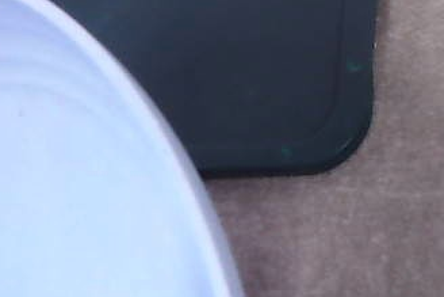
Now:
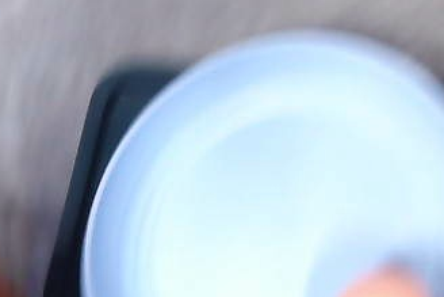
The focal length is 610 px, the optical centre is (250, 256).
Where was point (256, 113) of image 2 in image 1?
out of view
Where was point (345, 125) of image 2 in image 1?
out of view
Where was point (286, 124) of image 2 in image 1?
out of view
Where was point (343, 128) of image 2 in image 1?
out of view
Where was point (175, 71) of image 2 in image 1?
out of view
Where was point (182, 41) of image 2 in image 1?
out of view
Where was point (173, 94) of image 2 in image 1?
out of view
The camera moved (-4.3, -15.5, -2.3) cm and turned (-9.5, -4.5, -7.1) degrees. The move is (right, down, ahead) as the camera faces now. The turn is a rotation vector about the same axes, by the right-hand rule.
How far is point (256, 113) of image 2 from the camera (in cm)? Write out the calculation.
Same point in image 1: out of view, so can't triangulate
Estimated depth ~ 29.7 cm
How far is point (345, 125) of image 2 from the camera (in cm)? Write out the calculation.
Same point in image 1: out of view, so can't triangulate
Estimated depth ~ 27.8 cm
